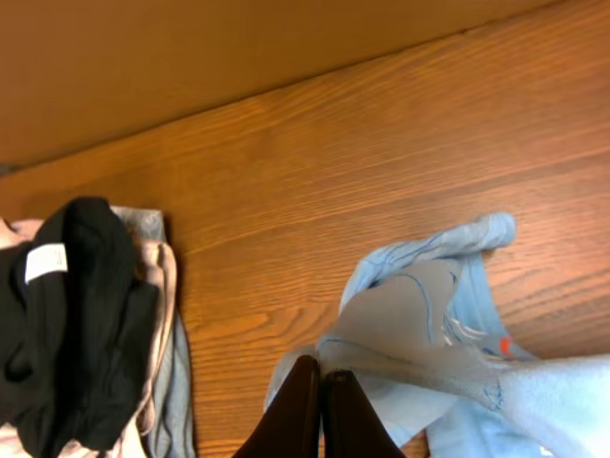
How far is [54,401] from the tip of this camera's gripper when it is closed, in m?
0.332

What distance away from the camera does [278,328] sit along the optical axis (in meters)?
0.436

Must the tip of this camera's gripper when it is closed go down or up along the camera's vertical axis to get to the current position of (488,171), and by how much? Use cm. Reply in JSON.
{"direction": "up", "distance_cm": 9.1}

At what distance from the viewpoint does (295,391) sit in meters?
0.074

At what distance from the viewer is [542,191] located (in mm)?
377

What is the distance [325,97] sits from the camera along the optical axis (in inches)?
18.36

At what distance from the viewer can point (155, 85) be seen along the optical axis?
17.55 inches

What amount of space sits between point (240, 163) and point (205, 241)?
0.099 m

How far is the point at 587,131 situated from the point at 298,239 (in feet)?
0.984

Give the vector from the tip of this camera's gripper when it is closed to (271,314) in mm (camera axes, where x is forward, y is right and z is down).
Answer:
(347, -39, 57)

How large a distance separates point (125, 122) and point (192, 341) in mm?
280

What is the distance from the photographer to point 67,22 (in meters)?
0.331

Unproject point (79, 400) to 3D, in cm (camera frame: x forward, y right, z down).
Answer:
(38.0, -20.5, 15.5)

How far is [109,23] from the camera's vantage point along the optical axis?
0.339 m

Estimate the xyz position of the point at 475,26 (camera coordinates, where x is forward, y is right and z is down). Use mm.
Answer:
(420, 178, -211)

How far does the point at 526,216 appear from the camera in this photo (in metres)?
0.377

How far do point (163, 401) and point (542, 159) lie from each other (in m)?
0.440

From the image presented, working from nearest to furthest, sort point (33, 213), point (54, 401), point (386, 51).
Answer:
1. point (54, 401)
2. point (386, 51)
3. point (33, 213)

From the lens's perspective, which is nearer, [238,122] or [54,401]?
[54,401]

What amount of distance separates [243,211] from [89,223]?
0.508 ft

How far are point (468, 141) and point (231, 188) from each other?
26.3cm

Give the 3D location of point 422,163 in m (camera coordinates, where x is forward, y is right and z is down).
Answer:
(0.418, 0.120, -0.067)

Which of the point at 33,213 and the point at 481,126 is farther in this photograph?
the point at 33,213

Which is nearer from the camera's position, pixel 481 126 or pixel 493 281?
pixel 493 281

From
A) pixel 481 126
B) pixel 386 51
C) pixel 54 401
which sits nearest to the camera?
pixel 54 401

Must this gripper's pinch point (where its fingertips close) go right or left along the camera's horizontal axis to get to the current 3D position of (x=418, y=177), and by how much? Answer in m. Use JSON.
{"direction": "right", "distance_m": 0.113}

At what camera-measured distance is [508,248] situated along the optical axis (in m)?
0.377
